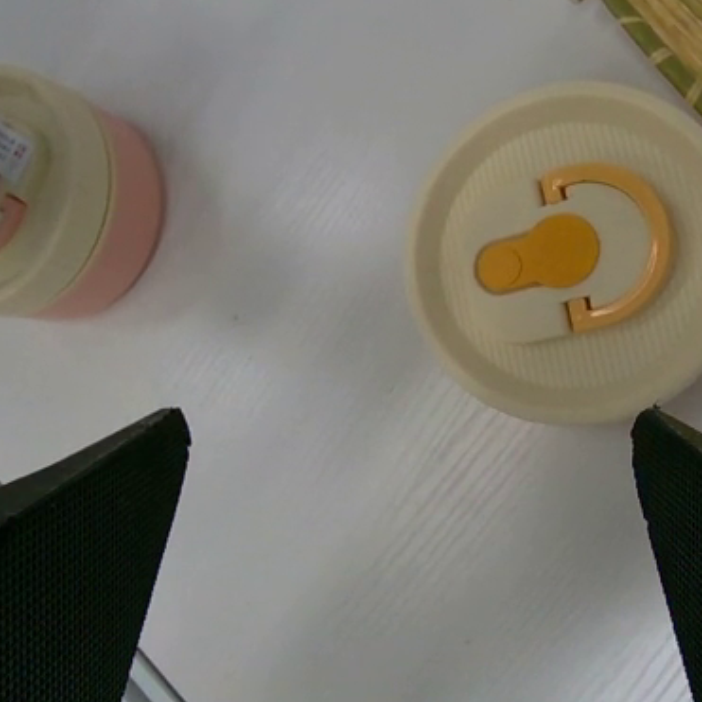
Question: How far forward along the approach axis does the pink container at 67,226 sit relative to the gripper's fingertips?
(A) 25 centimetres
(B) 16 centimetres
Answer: B

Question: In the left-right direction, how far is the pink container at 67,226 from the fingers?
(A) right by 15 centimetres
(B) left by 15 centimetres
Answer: B

